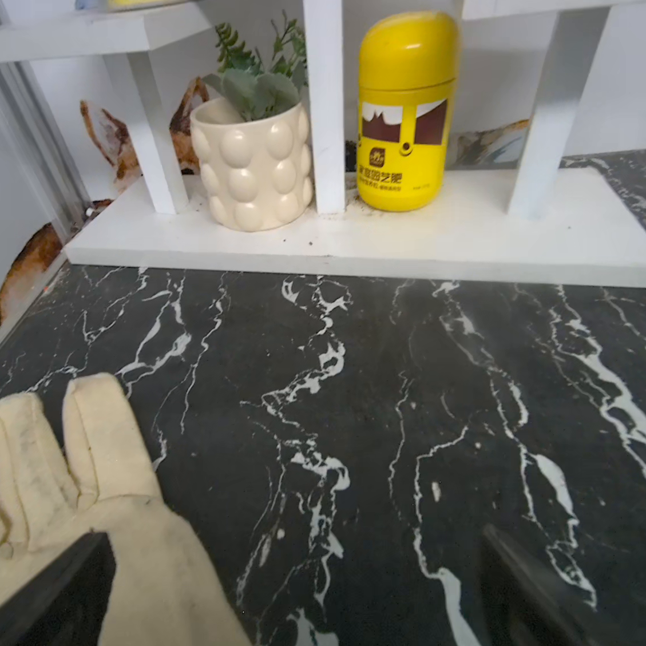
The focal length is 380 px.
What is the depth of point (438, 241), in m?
0.291
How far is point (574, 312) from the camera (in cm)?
24.4
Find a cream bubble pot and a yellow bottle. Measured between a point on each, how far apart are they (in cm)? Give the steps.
Cream bubble pot: at (254, 173), depth ≈ 29.3 cm
Yellow bottle: at (405, 119), depth ≈ 27.7 cm
Offset in the image plane ≈ 11.5 cm
Depth offset = 29.3 - 27.7 = 1.6 cm
Distance = sqrt(offset in the image plane^2 + depth offset^2) = sqrt(11.5^2 + 1.6^2) = 11.6 cm
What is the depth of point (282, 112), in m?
0.295
